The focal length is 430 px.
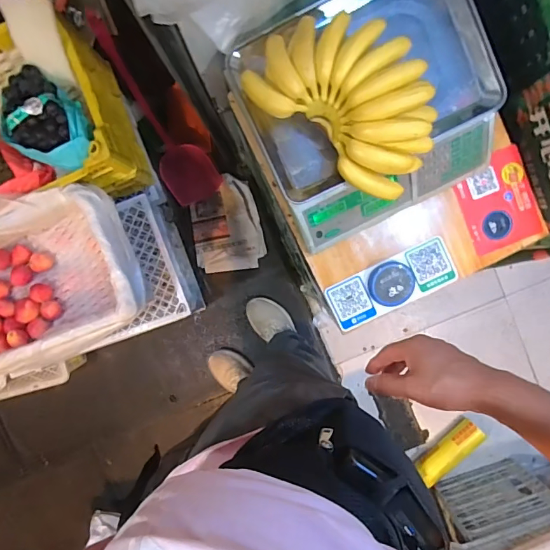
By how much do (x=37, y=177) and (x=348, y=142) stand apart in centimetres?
58.2

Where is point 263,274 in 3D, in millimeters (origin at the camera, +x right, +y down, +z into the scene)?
(-38, 3, 1376)

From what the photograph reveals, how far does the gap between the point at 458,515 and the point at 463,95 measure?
117.0cm

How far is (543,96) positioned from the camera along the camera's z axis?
0.780m

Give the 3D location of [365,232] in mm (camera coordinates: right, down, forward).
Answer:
(159, -72, 781)

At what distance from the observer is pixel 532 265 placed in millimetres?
1439

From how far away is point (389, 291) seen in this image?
76.9 cm

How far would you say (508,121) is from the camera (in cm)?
87.0

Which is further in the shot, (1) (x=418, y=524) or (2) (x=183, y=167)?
(2) (x=183, y=167)

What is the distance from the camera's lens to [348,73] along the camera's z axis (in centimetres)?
56.9

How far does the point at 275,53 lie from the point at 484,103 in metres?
0.308

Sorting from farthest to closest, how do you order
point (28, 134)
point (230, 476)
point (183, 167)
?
point (183, 167) → point (28, 134) → point (230, 476)

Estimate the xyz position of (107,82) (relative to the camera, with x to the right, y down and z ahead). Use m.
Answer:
(-0.353, -0.398, 0.931)

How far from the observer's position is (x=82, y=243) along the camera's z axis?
35.84 inches

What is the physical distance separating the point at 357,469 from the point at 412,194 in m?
0.494

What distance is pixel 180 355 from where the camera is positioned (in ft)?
4.667

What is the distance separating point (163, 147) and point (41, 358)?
712 millimetres

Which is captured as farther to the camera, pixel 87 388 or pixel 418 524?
pixel 87 388

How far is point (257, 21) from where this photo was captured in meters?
0.648

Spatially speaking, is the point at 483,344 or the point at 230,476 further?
the point at 483,344

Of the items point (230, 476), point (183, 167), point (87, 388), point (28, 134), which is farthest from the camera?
point (87, 388)

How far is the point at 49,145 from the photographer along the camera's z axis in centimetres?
79.4

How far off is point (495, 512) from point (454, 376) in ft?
3.573
